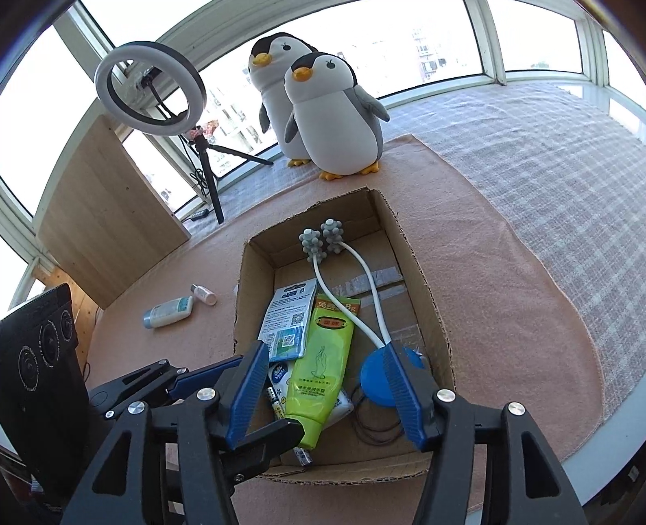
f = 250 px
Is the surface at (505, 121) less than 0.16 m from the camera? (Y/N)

N.

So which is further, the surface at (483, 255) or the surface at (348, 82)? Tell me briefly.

Farther: the surface at (348, 82)

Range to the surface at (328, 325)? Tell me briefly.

I'd estimate 0.226 m.

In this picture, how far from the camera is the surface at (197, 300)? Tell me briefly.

The camera is 0.390 m from the surface at (197, 300).

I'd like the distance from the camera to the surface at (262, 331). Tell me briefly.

Roughly 0.245 m from the viewpoint.

